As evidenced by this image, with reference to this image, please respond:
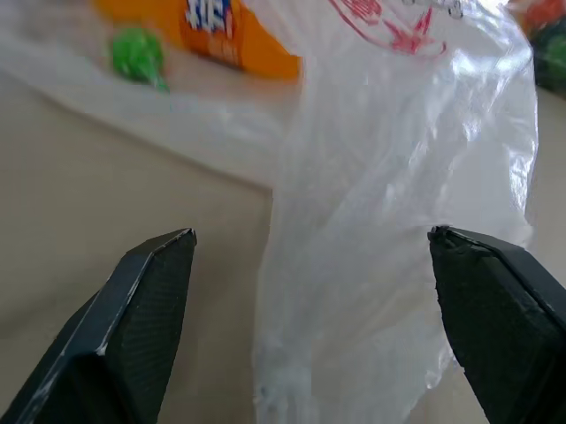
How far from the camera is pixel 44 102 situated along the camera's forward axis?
149mm

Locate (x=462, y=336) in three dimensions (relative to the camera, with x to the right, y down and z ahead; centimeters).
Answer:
(4.2, 2.9, 7.9)

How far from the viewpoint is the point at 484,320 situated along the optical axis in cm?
7.2

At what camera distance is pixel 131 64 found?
6.81 inches

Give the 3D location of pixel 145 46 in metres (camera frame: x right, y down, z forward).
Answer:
(-0.069, -0.086, 0.180)

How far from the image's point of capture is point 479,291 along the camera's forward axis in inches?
2.92

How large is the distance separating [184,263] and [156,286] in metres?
0.019

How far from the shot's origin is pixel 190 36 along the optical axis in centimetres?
19.1

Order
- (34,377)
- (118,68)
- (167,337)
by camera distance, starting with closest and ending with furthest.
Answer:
(34,377) → (167,337) → (118,68)

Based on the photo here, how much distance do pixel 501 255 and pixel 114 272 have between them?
0.259 ft

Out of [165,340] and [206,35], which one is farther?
[206,35]

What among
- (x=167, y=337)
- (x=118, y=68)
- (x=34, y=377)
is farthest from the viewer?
(x=118, y=68)

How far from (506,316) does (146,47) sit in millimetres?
193

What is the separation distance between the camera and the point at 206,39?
0.190 m

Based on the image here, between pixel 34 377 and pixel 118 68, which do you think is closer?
pixel 34 377

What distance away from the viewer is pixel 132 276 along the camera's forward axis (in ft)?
0.224

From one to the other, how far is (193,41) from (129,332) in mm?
178

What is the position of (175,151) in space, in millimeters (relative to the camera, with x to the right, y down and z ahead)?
(-44, -26, 150)

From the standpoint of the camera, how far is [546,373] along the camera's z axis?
0.058 meters

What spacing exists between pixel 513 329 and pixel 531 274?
0.035 feet

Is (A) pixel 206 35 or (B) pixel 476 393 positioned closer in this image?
(B) pixel 476 393

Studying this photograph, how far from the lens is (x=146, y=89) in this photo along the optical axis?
6.68 inches
